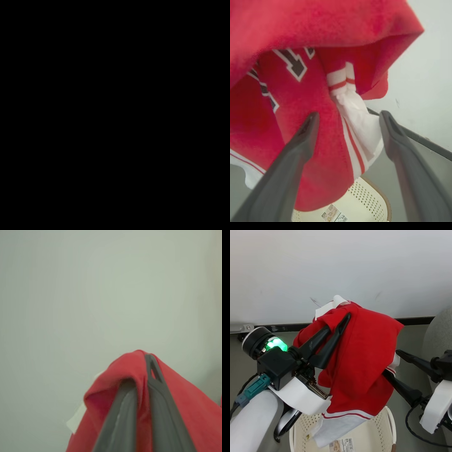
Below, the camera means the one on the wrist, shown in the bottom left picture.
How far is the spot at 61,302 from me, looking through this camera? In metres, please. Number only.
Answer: 0.506
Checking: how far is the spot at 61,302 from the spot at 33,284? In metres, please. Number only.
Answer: 0.081
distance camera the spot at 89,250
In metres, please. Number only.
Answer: 0.548
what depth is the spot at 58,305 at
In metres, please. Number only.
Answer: 0.502
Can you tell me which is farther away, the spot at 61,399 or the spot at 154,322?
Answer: spot at 154,322
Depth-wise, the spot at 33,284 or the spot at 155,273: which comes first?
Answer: spot at 33,284
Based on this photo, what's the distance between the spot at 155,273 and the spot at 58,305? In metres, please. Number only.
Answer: 0.426
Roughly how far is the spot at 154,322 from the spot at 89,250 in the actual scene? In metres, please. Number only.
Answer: 0.352
